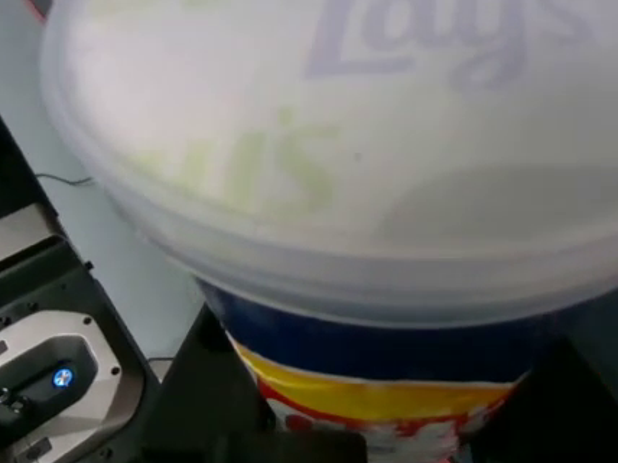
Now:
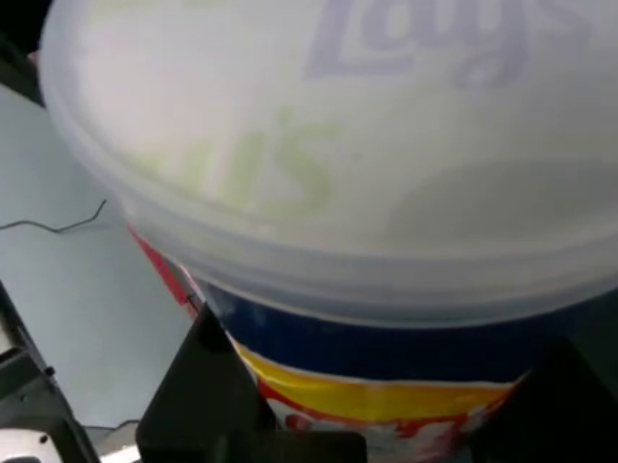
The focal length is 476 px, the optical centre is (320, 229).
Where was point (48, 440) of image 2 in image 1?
[92, 322]
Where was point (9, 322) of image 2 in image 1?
[47, 212]
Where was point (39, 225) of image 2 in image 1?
[56, 178]
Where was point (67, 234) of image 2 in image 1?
[81, 187]
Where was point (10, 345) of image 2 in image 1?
[50, 233]
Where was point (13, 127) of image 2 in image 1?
[29, 83]
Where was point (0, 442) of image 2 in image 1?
[44, 321]
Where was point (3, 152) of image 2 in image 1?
[19, 107]
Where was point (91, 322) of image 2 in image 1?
[109, 272]
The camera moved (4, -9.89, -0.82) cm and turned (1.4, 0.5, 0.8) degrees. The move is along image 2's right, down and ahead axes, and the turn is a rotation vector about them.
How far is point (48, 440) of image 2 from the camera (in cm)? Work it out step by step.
In image 1: (92, 322)
Lens distortion: small
With the camera's turn undone = (92, 322) rotated by (-1.4, -0.5, -0.8) degrees = (87, 338)
Disparity in y = 338 - 440 = -102 px
Pixels from centre = 338 - 229 = 109 px
Depth = (focal length · move down - pixels from centre · move ahead) / disparity = (476 · (-9.89) - 109 · (-0.82)) / (-102) = (-4707.64 - (-89.38)) / (-102) = -4618.26 / (-102) = 45.3 cm
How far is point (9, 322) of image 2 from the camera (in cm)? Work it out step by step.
In image 1: (47, 212)
Lens distortion: small
With the camera's turn undone = (47, 212) rotated by (-1.4, -0.5, -0.8) degrees = (41, 227)
Disparity in y = 227 - 322 = -95 px
Pixels from centre = 227 - 229 = -2 px
Depth = (focal length · move down - pixels from centre · move ahead) / disparity = (476 · (-9.89) - (-2) · (-0.82)) / (-95) = (-4707.64 - 1.64) / (-95) = -4709.28 / (-95) = 49.6 cm
